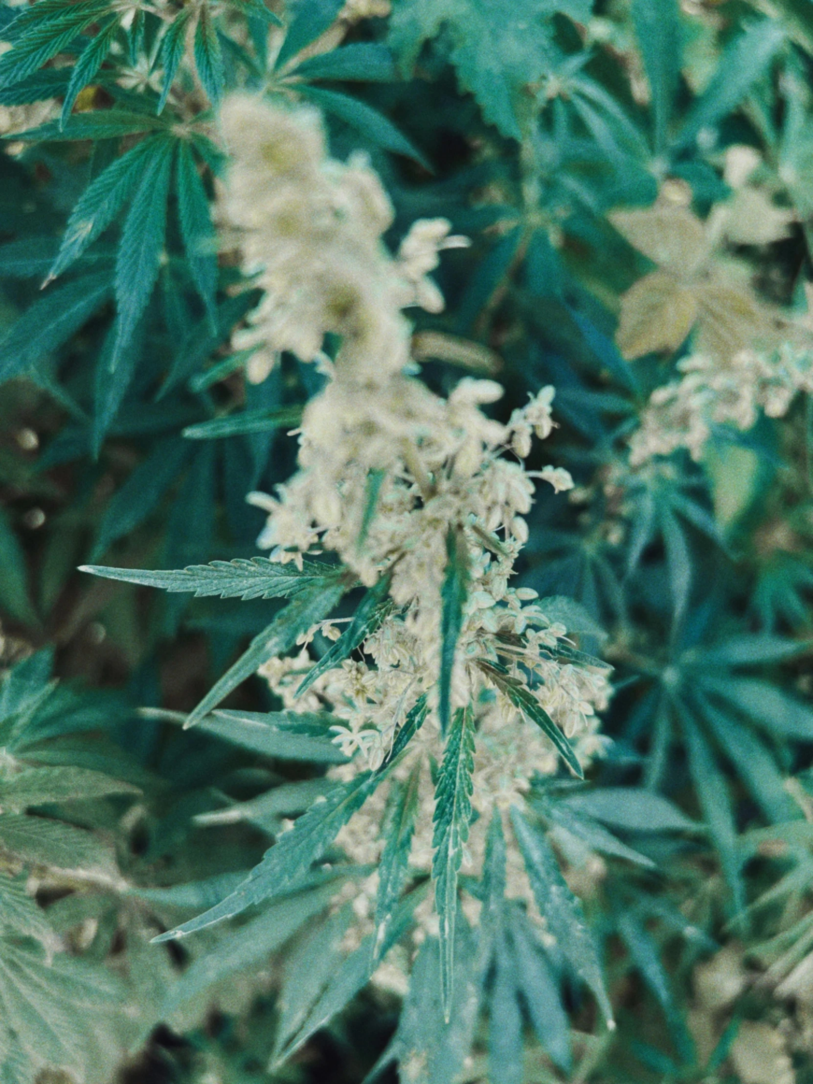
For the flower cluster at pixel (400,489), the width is 46 millimetres.
